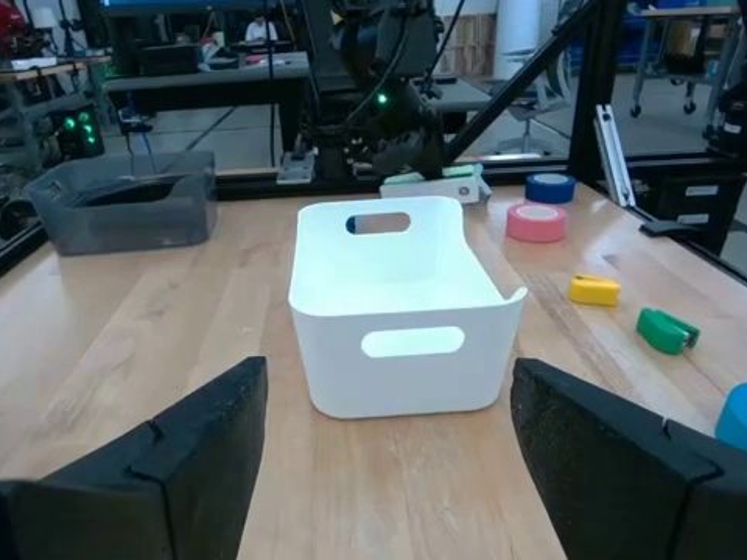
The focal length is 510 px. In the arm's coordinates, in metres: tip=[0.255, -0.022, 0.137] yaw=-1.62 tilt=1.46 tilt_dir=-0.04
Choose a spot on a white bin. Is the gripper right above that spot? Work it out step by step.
White bin: at (399, 311)
Going straight down, the gripper lands: below the picture
Error right in the picture: about 0.018 m
Error up in the picture: about 0.149 m
Picture right, in the arm's axes = (cos(yaw), sin(yaw)) = (cos(-1.62), sin(-1.62)) = (-0.049, -0.999)
Picture up, in the arm's axes = (-sin(yaw), cos(yaw)) = (0.999, -0.049)
Move = error right * picture right + error up * picture up = 0.018 * (-0.049, -0.999) + 0.149 * (0.999, -0.049) = (0.148, -0.025) m
New position = tip + move = (0.255, -0.022) + (0.148, -0.025) = (0.403, -0.047) m
Length of the move = sqrt(0.148^2 + (-0.025)^2) = 0.150 m
Lined up (within 0.02 m)? 0.150 >= 0.02, so no
